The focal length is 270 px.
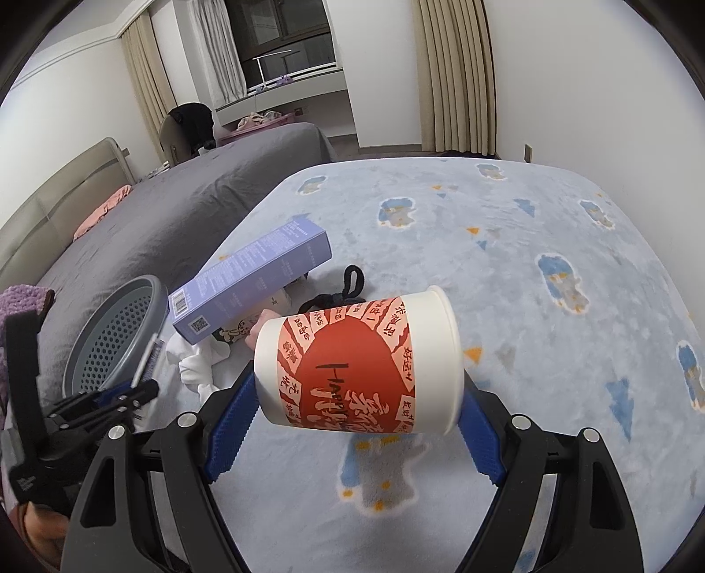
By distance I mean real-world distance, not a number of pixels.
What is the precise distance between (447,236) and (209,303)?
0.260m

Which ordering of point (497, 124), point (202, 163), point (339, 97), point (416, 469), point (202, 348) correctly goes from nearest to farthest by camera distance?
point (416, 469)
point (202, 348)
point (202, 163)
point (497, 124)
point (339, 97)

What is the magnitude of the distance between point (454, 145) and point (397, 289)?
1846mm

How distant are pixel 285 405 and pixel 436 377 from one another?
0.060 metres

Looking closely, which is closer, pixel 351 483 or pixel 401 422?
pixel 401 422

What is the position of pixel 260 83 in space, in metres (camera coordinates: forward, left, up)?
(2.077, 1.008, 2.335)

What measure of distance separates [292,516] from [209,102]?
3078mm

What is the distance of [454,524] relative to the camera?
11.3 centimetres

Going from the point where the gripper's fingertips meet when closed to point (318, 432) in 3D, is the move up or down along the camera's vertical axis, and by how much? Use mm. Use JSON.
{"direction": "down", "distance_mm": 56}

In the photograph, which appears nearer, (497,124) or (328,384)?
(328,384)

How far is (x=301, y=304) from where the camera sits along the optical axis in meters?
0.248

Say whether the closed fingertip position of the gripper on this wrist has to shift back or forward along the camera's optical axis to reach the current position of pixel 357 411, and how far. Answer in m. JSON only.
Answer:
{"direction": "back", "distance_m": 0.033}

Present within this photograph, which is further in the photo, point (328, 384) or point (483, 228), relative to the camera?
point (483, 228)

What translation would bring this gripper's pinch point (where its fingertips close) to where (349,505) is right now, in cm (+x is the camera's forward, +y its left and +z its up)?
(0.6, 0.4, -9.2)

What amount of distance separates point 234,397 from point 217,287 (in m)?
0.138

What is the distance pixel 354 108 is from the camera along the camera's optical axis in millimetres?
1682

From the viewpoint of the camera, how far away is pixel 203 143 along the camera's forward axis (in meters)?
1.628

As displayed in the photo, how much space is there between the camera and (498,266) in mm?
252

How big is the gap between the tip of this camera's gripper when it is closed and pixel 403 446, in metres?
0.072

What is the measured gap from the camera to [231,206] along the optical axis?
0.703 metres

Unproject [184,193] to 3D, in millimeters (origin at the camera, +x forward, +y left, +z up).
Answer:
(646, 504, 321)

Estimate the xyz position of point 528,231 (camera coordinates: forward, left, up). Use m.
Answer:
(0.284, -0.221, 0.089)

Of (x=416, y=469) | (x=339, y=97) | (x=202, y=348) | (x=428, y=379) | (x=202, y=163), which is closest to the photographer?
(x=428, y=379)

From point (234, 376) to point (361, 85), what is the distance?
2.100 m

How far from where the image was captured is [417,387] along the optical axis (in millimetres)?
90

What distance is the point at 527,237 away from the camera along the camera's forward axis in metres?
0.275

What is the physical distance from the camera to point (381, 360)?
93mm
